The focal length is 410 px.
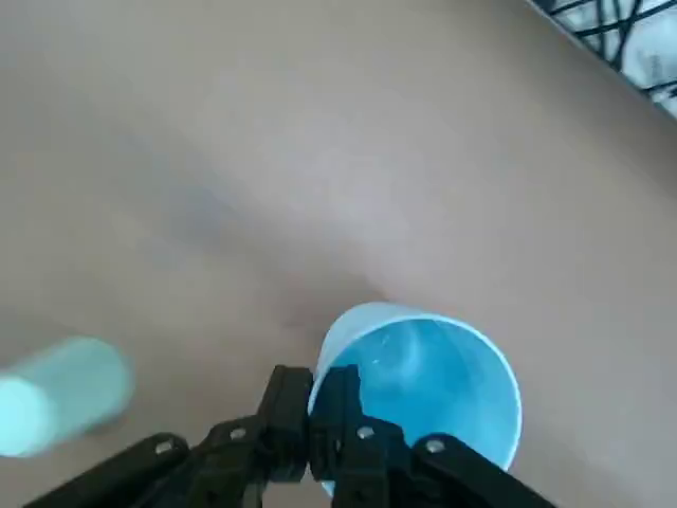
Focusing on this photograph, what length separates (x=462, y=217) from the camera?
1.108ft

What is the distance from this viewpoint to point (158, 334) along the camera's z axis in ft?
1.15

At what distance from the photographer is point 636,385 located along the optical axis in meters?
0.34

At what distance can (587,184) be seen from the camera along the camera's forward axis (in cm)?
33.3

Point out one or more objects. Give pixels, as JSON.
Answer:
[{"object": "blue IKEA cup", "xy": [423, 392]}]

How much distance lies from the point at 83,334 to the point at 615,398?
0.46 metres

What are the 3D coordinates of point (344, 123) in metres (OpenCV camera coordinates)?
(0.002, -0.112, 0.338)

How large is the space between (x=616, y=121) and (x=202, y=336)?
38.6 centimetres

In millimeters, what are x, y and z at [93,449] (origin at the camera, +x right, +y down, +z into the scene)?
(-218, 168, 357)

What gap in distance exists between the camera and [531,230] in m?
0.34

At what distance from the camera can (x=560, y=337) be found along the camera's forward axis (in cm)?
33.9

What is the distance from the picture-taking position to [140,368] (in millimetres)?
352

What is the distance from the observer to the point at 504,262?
338 mm

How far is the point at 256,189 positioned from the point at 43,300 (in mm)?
210

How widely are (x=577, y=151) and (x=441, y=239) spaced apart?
0.13m
